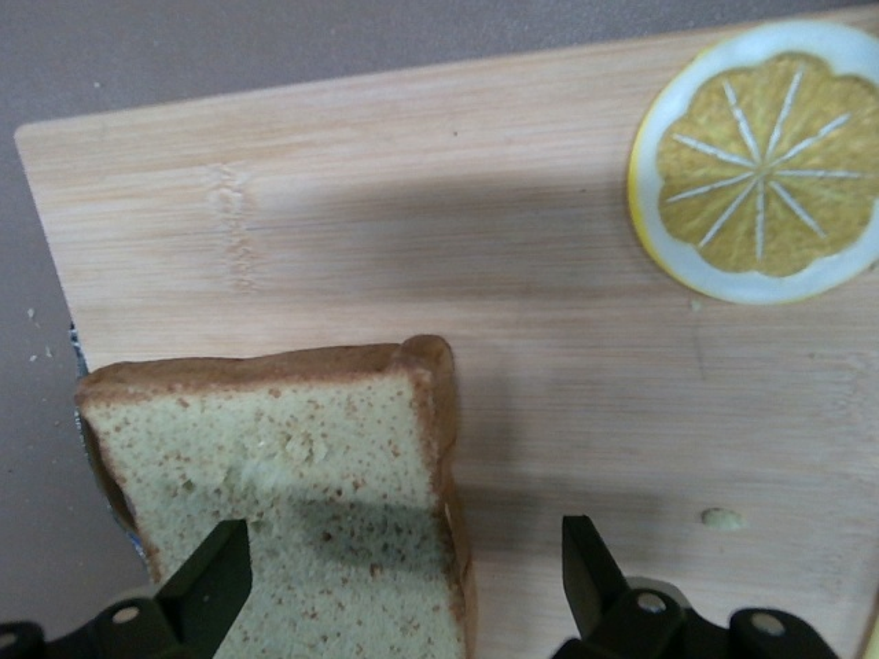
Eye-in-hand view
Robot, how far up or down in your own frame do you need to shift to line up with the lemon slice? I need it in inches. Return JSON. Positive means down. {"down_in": -4.0}
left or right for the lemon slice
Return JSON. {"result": "right"}
